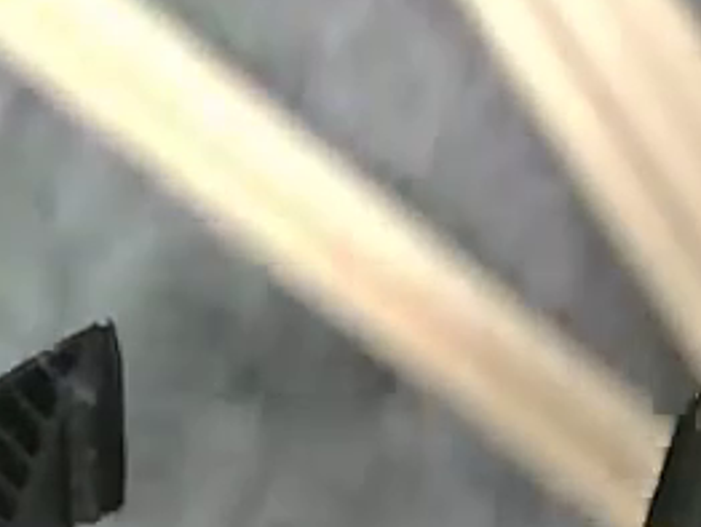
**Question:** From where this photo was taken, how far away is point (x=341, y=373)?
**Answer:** roughly 0.143 meters

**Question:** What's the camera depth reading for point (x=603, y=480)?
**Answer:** roughly 0.150 meters

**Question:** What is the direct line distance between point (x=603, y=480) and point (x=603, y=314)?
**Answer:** roughly 0.020 meters

